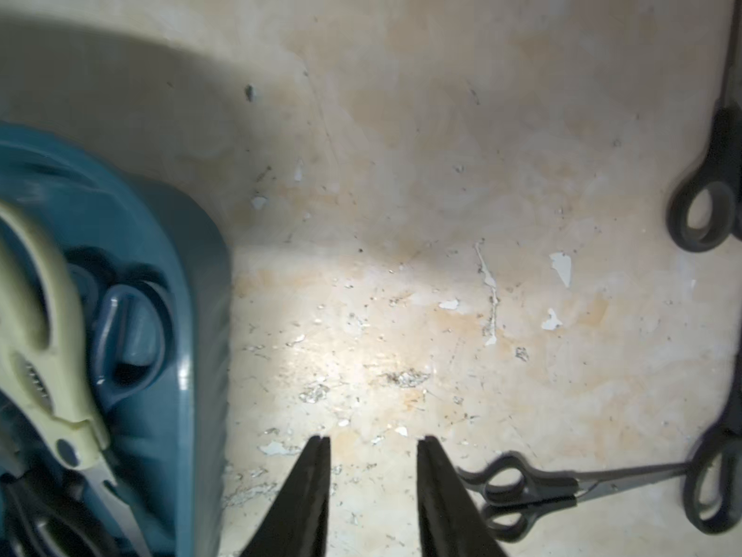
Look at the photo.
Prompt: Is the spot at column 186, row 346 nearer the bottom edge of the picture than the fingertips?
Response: No.

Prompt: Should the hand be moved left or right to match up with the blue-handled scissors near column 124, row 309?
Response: left

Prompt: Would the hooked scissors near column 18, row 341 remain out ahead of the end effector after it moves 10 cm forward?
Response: no

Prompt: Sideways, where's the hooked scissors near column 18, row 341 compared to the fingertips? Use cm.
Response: Close to 14.4 cm left.

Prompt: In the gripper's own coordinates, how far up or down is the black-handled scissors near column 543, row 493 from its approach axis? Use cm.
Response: Move 10.8 cm down.

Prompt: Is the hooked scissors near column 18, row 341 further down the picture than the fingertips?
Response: No.

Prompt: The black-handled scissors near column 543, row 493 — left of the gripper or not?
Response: no

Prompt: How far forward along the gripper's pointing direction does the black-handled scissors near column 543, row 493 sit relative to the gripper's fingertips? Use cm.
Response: Around 5.5 cm forward.

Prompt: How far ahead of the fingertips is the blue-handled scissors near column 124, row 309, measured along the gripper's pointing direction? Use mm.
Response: Close to 63 mm.

